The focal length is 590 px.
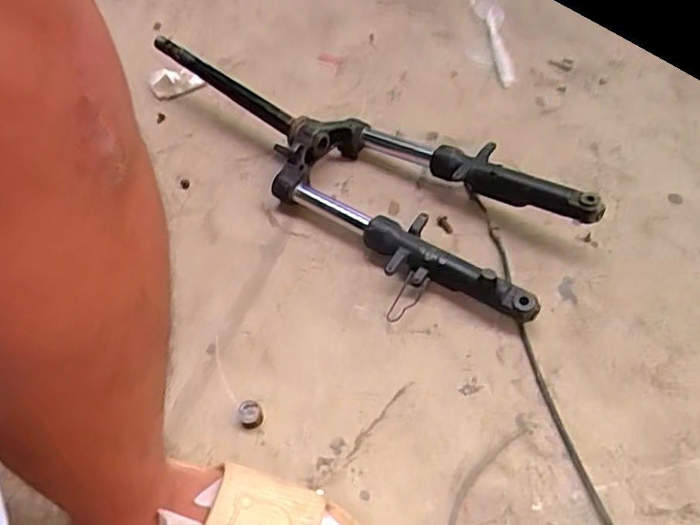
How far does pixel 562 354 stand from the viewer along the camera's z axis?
629 mm

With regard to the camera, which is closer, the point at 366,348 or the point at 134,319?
the point at 134,319

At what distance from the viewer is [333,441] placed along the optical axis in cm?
58.8

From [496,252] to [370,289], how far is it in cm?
16.6

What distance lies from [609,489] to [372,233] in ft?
1.202

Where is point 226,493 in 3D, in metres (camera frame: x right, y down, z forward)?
(-0.102, 0.192, 0.493)

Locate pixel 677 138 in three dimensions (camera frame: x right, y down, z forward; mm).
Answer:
(494, -187, 896)

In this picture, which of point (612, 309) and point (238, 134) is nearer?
point (612, 309)

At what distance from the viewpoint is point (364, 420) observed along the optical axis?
23.73 inches

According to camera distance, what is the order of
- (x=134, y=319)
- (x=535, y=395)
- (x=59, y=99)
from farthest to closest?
(x=535, y=395)
(x=134, y=319)
(x=59, y=99)

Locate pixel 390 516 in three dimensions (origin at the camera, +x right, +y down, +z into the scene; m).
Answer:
(0.037, 0.230, 0.539)

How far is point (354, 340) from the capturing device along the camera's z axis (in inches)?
25.89

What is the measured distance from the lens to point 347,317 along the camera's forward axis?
67.8cm

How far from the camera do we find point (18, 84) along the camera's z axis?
0.579 feet

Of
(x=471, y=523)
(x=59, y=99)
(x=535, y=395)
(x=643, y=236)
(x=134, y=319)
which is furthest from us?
(x=643, y=236)

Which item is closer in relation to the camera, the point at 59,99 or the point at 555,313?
the point at 59,99

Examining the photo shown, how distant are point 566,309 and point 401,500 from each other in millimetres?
287

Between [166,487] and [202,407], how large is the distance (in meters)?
0.181

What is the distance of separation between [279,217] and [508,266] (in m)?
0.300

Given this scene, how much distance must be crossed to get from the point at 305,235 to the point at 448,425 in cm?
30.1

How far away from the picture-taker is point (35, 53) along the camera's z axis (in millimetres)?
176

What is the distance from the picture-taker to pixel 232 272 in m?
0.739

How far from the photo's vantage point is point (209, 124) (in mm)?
934
